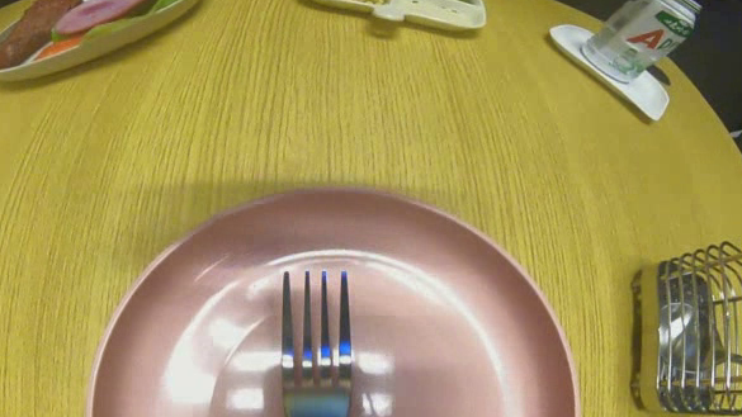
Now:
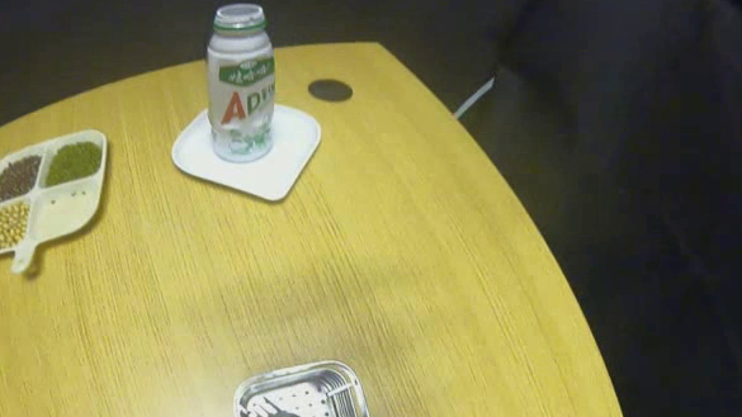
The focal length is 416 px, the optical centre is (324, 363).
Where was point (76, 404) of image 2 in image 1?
[427, 172]
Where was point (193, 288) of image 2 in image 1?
[587, 138]
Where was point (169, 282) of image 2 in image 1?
[563, 119]
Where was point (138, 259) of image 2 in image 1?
[527, 84]
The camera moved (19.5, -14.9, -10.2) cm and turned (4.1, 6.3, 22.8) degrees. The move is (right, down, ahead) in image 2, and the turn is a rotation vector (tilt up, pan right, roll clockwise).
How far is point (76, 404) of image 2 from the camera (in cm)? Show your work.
In image 1: (427, 172)
Lens distortion: too large to triangulate
Depth ≈ 30.5 cm
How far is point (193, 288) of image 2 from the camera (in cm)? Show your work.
In image 1: (587, 138)
Lens distortion: too large to triangulate
Depth ≈ 34.4 cm
